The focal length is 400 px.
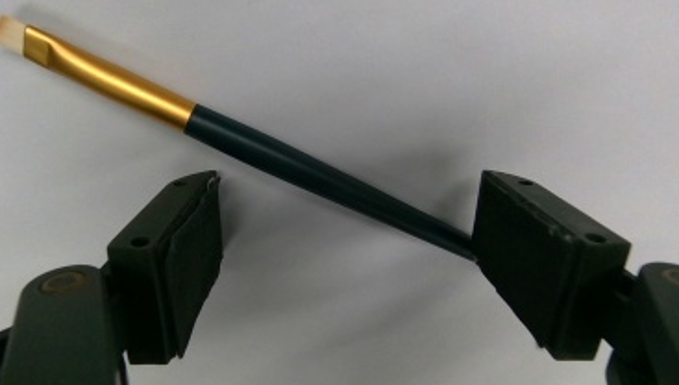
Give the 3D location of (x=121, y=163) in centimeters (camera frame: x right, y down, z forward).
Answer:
(-5.2, -0.7, 9.3)

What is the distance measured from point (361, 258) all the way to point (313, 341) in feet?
0.10

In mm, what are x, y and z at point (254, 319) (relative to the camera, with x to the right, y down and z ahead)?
(-24, 35, 110)

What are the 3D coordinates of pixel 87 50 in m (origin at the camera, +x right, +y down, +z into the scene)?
(-0.055, -0.031, 0.085)

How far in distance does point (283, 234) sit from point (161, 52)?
0.169 feet

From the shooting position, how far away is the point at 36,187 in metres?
0.09

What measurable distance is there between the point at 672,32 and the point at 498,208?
2.77 inches

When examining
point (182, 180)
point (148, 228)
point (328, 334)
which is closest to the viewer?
point (148, 228)

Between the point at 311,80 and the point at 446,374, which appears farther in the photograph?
the point at 446,374

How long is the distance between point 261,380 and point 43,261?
67 mm

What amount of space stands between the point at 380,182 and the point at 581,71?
5.9 centimetres

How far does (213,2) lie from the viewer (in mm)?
87

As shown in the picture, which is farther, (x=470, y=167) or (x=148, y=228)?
(x=470, y=167)

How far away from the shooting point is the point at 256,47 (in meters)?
0.09

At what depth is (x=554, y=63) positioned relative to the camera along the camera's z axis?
0.10 metres

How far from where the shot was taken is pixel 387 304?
4.56 inches

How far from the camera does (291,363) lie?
0.382ft

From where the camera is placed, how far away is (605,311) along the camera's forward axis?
68mm

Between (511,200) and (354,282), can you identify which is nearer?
(511,200)

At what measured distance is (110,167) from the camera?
0.09 metres

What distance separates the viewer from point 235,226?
102 mm

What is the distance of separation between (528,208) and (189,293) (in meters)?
0.07

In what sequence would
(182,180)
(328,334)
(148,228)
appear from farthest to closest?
(328,334), (182,180), (148,228)
